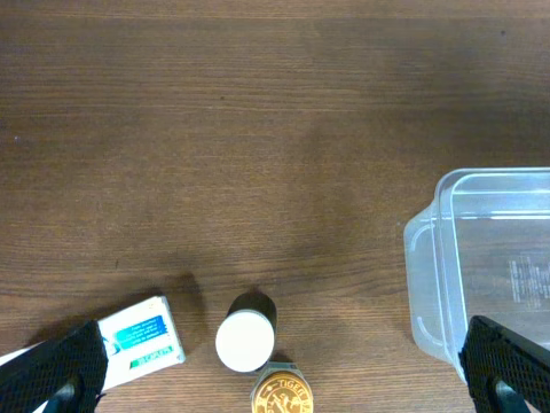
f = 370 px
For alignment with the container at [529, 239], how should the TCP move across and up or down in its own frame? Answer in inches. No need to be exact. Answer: Shift 8 in right and 4 in down.
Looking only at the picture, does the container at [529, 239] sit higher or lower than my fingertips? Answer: The container at [529, 239] is higher in the picture.
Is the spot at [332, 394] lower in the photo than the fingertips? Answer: Yes.
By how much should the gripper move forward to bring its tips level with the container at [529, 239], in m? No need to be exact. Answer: 0.21 m from the fingertips.
